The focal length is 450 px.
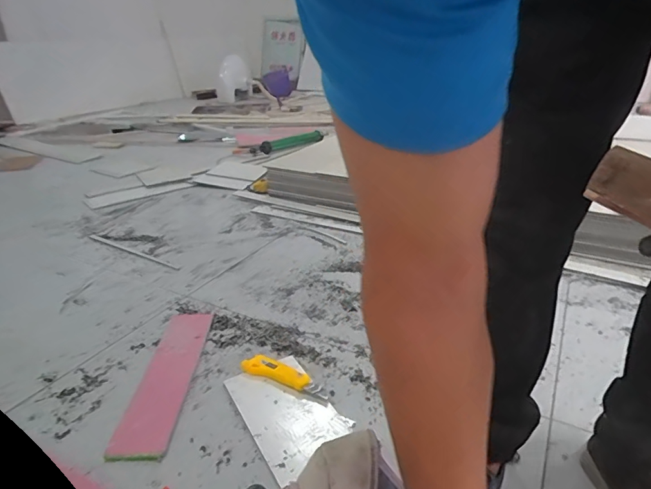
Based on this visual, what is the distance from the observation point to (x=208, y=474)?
23.80 inches

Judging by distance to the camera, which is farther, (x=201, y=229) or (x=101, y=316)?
(x=201, y=229)

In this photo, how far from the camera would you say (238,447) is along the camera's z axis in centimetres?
64.3

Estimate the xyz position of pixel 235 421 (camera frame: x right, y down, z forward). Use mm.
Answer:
(-138, 272, 685)

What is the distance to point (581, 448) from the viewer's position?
0.649 meters

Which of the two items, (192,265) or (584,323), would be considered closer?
(584,323)

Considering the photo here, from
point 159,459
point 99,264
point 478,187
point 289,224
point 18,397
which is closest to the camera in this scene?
point 478,187

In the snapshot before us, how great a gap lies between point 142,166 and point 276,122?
1.050m

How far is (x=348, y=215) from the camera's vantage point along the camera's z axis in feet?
4.551

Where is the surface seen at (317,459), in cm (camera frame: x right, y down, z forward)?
(-0.6, 16.3, 33.9)

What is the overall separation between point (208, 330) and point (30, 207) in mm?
741

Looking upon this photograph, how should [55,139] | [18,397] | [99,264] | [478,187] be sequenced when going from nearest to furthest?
[478,187] < [18,397] < [99,264] < [55,139]

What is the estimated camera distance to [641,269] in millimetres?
1060

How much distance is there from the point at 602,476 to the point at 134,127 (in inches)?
86.57

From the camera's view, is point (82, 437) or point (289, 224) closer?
point (82, 437)

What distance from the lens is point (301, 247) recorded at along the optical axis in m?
1.236

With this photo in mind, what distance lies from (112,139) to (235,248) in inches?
43.24

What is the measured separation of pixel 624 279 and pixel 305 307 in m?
0.781

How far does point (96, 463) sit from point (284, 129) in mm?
1978

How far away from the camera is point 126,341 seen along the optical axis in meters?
0.831

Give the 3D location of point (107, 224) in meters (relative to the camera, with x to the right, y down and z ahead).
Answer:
(-0.604, -0.054, 1.240)

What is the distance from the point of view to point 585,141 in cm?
38.1

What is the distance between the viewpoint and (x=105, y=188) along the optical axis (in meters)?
1.428
